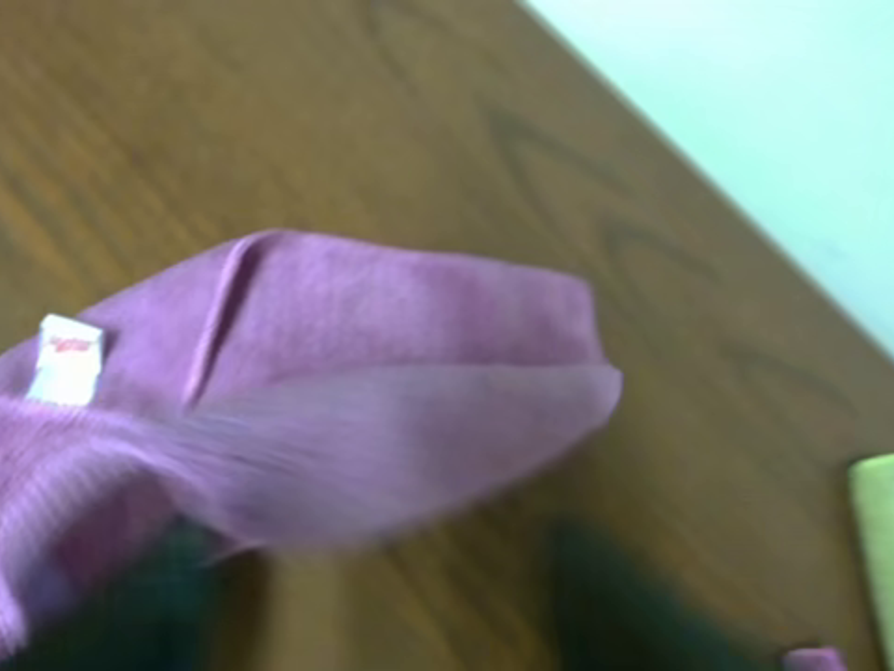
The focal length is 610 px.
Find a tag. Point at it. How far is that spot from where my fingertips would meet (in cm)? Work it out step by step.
Where the fingertips would meet: at (363, 555), depth ≈ 9.5 cm
Tag: at (62, 384), depth ≈ 22.5 cm
Ahead = object depth − fingertip depth = 22.5 − 9.5 = 13.0 cm
Right of the fingertips ≈ -11.3 cm
Down from the fingertips ≈ -1.5 cm
Straight-line distance = √(ahead² + right² + down²) = √(13.0² + (-11.3)² + (-1.5)²) = 17.3 cm
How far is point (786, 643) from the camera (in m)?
0.310
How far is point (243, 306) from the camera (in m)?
0.261
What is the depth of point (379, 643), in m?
0.241
